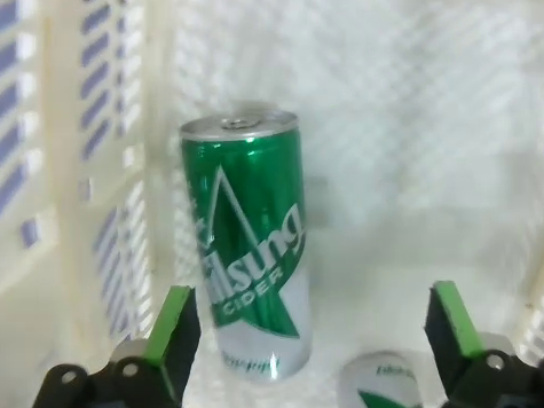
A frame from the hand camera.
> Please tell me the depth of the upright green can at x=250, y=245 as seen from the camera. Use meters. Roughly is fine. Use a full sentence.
Along the camera's viewing axis, the upright green can at x=250, y=245 is 0.17 meters out.
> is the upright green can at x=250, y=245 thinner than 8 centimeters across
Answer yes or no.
yes
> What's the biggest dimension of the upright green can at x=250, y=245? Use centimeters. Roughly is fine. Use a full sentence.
The overall length of the upright green can at x=250, y=245 works out to 14 centimeters.
